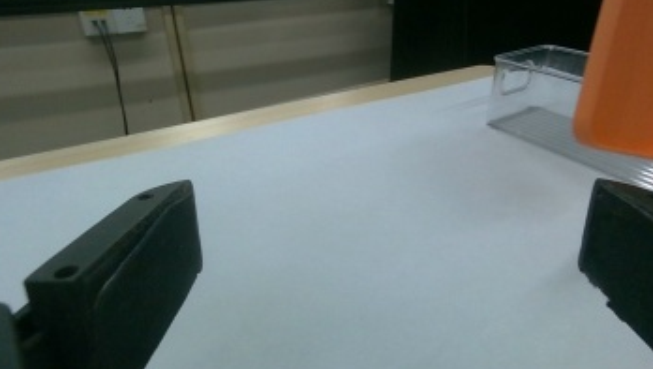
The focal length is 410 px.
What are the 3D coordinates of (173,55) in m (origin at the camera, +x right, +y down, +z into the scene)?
(-0.518, -0.440, 1.393)

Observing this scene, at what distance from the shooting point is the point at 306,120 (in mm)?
450

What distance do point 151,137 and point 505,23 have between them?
1191mm

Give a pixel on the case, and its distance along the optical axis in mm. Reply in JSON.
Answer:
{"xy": [650, 49], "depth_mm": 214}

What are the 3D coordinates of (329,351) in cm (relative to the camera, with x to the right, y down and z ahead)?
(0.2, 8.2, 20.4)

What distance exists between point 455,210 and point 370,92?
1.037 feet

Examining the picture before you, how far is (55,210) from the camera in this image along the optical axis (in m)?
0.313

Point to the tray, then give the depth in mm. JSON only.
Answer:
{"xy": [550, 94], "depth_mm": 359}

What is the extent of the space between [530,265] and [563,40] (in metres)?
1.076

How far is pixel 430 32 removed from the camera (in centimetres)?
141.6

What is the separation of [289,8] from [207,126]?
1.199m

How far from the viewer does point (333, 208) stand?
0.307 metres

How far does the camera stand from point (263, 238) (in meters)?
0.280

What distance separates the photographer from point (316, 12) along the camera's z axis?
1.592m

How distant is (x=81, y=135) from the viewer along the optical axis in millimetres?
1351

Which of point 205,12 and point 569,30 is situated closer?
point 569,30

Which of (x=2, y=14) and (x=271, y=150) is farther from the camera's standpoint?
(x=2, y=14)

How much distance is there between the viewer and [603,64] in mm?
212

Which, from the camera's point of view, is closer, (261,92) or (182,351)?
(182,351)
